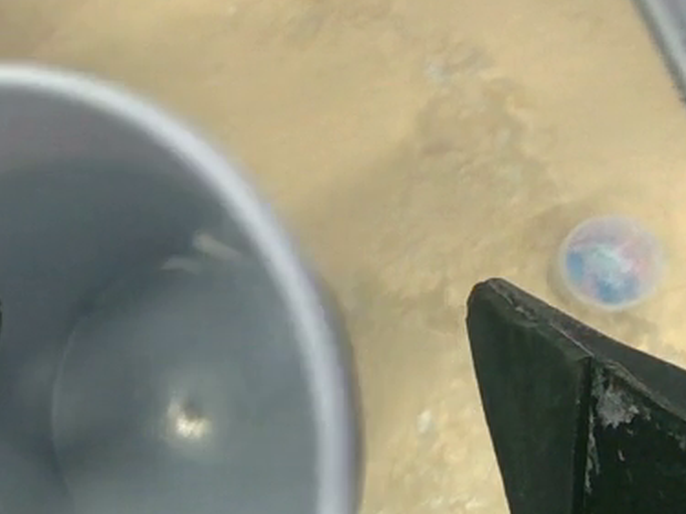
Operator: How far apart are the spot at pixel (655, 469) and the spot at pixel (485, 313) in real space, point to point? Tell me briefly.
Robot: roughly 58 mm
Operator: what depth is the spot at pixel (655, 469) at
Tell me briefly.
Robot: Roughly 90 mm from the viewpoint.
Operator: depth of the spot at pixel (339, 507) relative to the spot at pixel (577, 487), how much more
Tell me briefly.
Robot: 102 mm farther.
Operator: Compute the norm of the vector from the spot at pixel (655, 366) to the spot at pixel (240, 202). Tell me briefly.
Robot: About 130 mm.
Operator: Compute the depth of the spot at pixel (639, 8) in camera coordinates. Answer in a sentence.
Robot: It's 607 mm away.
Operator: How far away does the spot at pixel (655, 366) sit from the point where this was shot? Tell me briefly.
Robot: Looks like 105 mm.
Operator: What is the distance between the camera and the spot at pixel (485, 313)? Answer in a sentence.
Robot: I'd say 146 mm.
